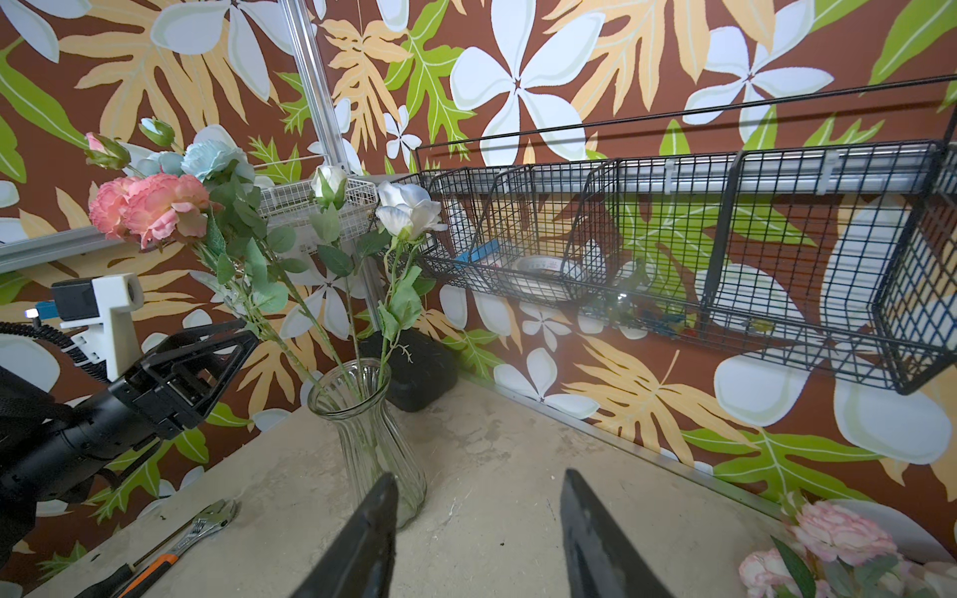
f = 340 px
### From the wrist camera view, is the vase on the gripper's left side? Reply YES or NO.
YES.

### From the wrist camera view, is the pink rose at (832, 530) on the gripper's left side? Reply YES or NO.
NO.

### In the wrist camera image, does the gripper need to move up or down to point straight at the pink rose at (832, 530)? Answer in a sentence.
Shift down, then it points at the pink rose at (832, 530).

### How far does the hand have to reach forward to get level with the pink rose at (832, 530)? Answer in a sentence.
It's 12.8cm.

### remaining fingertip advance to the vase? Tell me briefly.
23.2cm or so.

